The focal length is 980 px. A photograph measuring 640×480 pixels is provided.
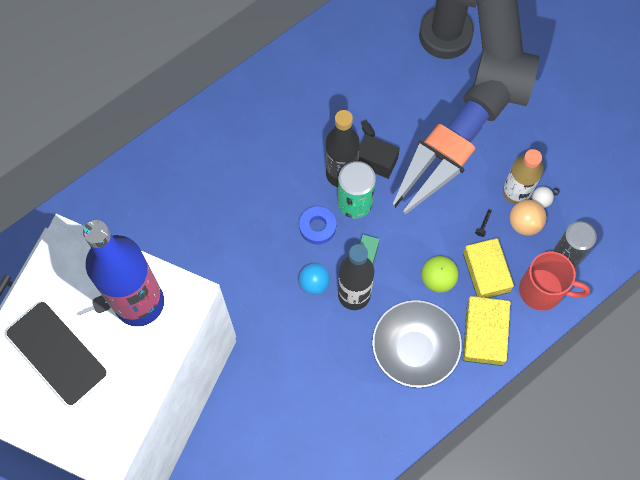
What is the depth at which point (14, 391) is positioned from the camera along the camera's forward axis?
142.8 cm

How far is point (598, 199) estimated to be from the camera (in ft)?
6.123

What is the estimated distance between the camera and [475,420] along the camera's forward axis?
251.7 centimetres

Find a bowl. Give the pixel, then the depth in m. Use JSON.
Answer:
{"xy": [417, 343], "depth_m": 1.768}

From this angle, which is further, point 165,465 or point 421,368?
point 421,368

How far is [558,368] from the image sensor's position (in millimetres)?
2563

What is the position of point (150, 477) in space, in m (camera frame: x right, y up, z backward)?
(-0.266, -0.373, -1.548)

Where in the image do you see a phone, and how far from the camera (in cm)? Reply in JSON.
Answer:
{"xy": [57, 354], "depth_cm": 143.8}

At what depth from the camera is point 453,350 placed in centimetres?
173.8

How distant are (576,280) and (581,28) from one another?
0.538 meters

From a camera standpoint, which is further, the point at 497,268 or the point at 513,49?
the point at 497,268

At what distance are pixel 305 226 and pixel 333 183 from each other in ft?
0.345

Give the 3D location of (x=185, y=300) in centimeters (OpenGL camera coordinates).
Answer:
(-20.1, -9.1, -147.4)

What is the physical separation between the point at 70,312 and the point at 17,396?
14.2 centimetres

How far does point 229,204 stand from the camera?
186.5 cm

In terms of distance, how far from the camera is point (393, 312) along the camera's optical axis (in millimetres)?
1754

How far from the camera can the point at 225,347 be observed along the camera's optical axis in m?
1.703

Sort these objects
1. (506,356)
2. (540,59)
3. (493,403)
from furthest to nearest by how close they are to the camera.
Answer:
1. (493,403)
2. (540,59)
3. (506,356)

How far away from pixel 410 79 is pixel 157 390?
860mm
